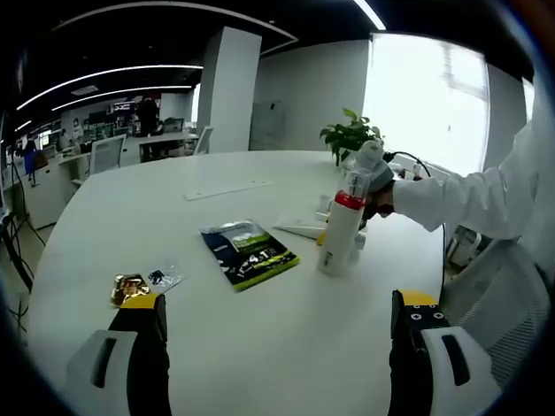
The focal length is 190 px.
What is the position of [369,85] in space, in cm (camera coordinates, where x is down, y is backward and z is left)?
(-174.5, -200.6, -130.2)

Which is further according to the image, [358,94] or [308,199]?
[358,94]

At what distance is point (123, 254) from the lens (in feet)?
0.793

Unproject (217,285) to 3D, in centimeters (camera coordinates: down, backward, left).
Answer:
(10.8, -23.6, 8.4)

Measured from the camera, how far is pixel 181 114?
15.690 feet

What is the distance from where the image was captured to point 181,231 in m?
0.337

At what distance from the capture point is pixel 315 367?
0.141 m

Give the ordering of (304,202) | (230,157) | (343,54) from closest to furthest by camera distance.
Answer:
1. (304,202)
2. (230,157)
3. (343,54)

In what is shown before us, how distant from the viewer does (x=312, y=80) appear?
263.7 centimetres

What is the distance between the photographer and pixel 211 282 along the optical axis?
23.8 cm

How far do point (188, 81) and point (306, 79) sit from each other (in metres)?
4.124

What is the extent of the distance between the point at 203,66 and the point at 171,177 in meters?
3.336

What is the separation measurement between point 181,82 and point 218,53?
10.969ft

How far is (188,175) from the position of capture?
64.2 cm

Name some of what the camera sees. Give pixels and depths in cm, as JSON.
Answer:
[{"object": "white pillar", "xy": [227, 89], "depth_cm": 252.6}, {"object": "large white round-edged meeting table", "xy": [258, 342], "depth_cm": 16.8}, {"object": "potted plant", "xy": [350, 136], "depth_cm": 91.4}]

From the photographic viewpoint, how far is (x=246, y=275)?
0.842 feet

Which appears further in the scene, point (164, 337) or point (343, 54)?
point (343, 54)

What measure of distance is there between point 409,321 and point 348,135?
1034mm
